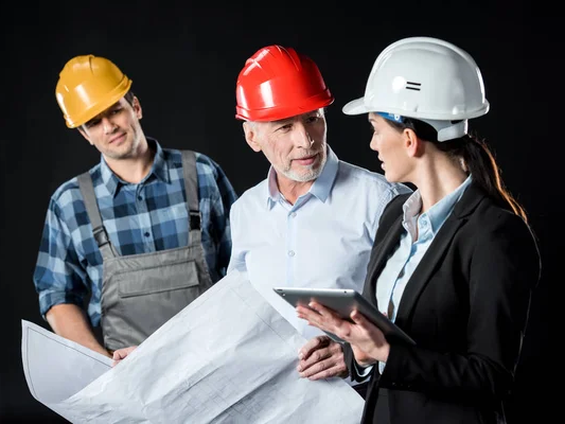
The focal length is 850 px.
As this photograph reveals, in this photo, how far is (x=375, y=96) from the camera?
6.44ft

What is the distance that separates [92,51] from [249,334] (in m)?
3.11

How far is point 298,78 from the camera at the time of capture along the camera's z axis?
2.58 meters

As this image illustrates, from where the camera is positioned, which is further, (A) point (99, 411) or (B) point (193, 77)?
(B) point (193, 77)

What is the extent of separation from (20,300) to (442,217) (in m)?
3.64

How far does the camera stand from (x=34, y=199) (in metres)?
4.87

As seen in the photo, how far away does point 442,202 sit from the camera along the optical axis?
1889mm

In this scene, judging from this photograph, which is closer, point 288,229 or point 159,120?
point 288,229

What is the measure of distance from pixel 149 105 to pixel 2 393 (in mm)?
1913

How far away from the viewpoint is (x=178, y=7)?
4.68m

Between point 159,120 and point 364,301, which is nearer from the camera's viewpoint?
point 364,301

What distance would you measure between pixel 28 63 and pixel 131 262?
1997 mm

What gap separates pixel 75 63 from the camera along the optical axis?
3.41m

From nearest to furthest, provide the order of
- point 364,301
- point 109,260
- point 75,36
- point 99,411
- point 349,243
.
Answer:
point 364,301, point 99,411, point 349,243, point 109,260, point 75,36

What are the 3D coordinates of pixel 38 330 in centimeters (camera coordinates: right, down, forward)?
(-60, 29, 208)

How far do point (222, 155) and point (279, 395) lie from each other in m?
2.82

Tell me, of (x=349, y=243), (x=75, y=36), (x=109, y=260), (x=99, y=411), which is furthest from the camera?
(x=75, y=36)

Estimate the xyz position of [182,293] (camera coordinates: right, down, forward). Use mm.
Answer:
(-380, 310, 3257)

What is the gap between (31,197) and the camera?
4.86 metres

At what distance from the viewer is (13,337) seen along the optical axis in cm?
502

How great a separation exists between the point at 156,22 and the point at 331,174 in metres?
2.42

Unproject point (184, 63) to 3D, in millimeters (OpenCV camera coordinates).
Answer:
(-539, -823, 4717)

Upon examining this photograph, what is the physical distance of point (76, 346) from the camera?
215 cm
